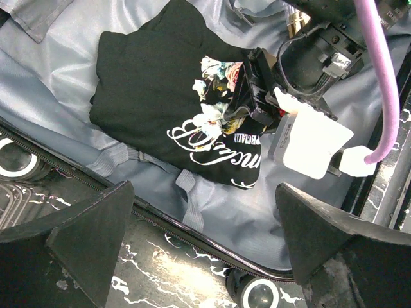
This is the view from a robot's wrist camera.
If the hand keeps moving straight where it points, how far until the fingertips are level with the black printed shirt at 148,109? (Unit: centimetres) roughly 16.2 centimetres
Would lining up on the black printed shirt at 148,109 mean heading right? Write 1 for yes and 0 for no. 0
